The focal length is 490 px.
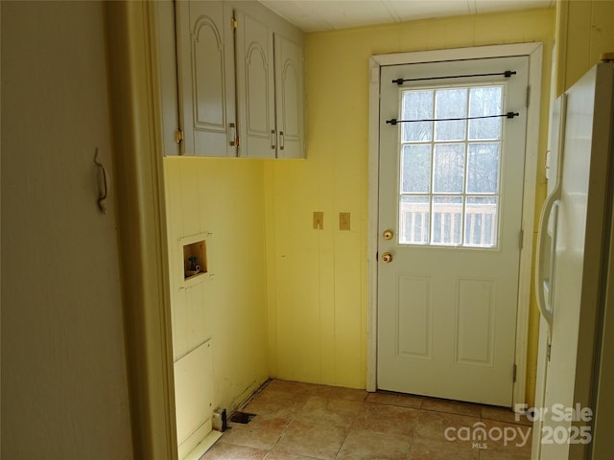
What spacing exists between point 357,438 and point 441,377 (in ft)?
2.43

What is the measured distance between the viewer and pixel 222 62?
2.13 metres

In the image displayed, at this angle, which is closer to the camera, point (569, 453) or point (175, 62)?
point (569, 453)

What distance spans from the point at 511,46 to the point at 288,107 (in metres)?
1.29

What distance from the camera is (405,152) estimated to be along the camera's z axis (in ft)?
9.83

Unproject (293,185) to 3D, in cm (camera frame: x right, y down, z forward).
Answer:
(-9, -30, 324)

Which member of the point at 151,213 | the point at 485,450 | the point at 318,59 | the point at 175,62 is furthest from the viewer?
the point at 318,59

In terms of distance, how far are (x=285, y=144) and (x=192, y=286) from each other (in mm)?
970

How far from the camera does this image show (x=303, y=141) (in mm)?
3117

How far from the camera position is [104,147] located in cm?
74

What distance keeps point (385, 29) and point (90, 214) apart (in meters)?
2.63

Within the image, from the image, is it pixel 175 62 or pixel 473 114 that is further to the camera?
pixel 473 114

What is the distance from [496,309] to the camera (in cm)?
294

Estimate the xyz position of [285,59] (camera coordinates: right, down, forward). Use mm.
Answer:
(-124, -981, 2816)

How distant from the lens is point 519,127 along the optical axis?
276cm

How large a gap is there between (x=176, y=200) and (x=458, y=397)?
2121 mm

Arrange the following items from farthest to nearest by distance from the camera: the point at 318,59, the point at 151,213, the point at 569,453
the point at 318,59
the point at 569,453
the point at 151,213

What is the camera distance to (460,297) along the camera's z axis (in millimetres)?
3006

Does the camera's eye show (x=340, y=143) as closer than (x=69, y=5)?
No

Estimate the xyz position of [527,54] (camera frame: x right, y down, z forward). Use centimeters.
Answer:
(122, -97, 270)

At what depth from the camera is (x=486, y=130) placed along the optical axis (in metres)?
2.83

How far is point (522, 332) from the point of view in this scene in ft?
9.52

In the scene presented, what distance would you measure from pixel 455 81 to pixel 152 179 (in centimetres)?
245
